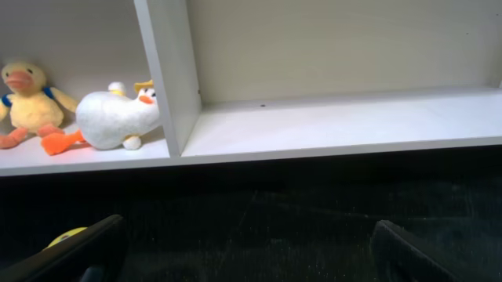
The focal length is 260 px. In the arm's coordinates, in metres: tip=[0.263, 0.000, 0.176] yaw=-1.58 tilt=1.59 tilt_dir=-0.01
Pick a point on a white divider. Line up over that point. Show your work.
White divider: pixel (162, 15)
Spot straight below the gripper: below the picture
Error right in the picture ≈ -0.096 m
Error up in the picture ≈ 0.242 m
Picture right, in the arm's axes = (cos(yaw), sin(yaw)) = (cos(-1.58), sin(-1.58)) = (-0.009, -1.000)
Picture up, in the arm's axes = (-sin(yaw), cos(yaw)) = (1.000, -0.009)
Move = error right · picture right + error up · picture up = -0.096 · (-0.009, -1.000) + 0.242 · (1.000, -0.009) = (0.243, 0.094) m
Target = tip + move = (0.263, 0.000) + (0.243, 0.094) = (0.506, 0.094) m
Distance to move = √(0.243² + 0.094²) = 0.261 m
Lined up to begin with (within 0.02 m)? 0.261 ≥ 0.02, so no
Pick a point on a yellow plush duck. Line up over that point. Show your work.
Yellow plush duck: pixel (30, 103)
Spot straight below the gripper: below the picture
Error right in the picture ≈ -0.337 m
Error up in the picture ≈ 0.283 m
Picture right, in the arm's axes = (cos(yaw), sin(yaw)) = (cos(-1.58), sin(-1.58)) = (-0.009, -1.000)
Picture up, in the arm's axes = (-sin(yaw), cos(yaw)) = (1.000, -0.009)
Move = error right · picture right + error up · picture up = -0.337 · (-0.009, -1.000) + 0.283 · (1.000, -0.009) = (0.286, 0.334) m
Target = tip + move = (0.263, 0.000) + (0.286, 0.334) = (0.549, 0.334) m
Distance to move = √(0.286² + 0.334²) = 0.440 m
Lined up to begin with (within 0.02 m)? 0.440 ≥ 0.02, so no
